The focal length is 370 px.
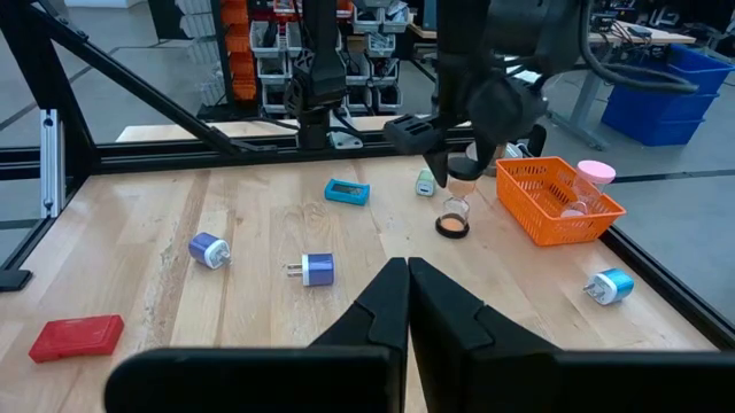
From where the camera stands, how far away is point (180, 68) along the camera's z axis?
3.369m

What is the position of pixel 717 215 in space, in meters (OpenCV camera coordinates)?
(1.930, 0.040, 2.044)

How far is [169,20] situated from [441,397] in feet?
14.469

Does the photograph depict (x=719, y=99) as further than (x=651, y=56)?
Yes

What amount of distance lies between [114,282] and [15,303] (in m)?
0.089

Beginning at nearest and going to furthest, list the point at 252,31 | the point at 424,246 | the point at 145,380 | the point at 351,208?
the point at 145,380, the point at 424,246, the point at 351,208, the point at 252,31

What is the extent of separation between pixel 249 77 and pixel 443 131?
7.626ft

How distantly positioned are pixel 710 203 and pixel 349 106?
217.7 cm

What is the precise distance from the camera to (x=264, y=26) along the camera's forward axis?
202.5cm

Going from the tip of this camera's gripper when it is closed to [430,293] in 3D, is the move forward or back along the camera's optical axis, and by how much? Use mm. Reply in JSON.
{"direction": "back", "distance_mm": 29}

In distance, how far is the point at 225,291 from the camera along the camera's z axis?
0.407 metres

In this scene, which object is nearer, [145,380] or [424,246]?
[145,380]

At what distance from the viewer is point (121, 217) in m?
0.502

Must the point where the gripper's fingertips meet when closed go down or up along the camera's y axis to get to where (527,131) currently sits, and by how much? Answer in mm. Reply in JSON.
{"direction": "up", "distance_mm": 93}

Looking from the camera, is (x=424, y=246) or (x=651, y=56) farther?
(x=651, y=56)

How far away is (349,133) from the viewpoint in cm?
68.0

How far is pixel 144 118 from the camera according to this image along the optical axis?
2.557 m

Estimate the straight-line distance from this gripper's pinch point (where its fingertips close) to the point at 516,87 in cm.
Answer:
29.4

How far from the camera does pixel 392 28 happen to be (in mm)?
1973

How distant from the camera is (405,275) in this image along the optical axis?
0.090m

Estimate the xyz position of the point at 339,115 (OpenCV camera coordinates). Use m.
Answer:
(-0.056, -0.174, 0.700)

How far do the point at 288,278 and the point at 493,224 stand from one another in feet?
0.958

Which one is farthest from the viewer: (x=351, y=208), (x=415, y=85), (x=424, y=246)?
(x=415, y=85)

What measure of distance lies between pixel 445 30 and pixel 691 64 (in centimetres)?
308.9

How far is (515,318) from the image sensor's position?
396 millimetres

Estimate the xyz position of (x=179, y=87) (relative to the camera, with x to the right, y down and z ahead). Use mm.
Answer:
(-1523, -966, 2969)

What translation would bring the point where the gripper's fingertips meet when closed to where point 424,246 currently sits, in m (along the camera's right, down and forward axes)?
(0.061, 0.031, 0.375)
